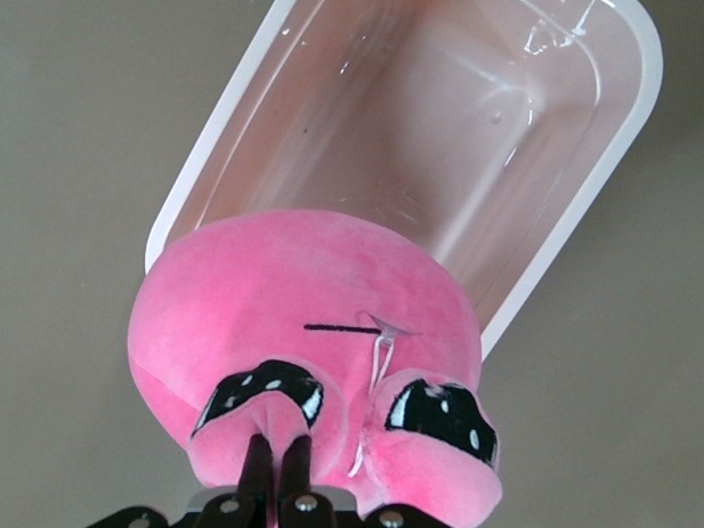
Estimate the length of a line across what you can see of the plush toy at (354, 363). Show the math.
Real size ≈ 15.3 cm
Opposite edges: (130, 323), (477, 386)
Size in the image = √((477 − 130)² + (386 − 323)²) = 353 px
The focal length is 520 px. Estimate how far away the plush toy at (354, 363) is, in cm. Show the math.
Distance = focal length × real size ÷ size in the image = 520 × 15.3 ÷ 353 = 22.5 cm
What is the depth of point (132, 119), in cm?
47.8
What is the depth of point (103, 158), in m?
0.485
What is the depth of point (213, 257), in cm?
23.5
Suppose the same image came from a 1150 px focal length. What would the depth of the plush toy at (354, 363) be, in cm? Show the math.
Distance = focal length × real size ÷ size in the image = 1150 × 15.3 ÷ 353 = 49.8 cm
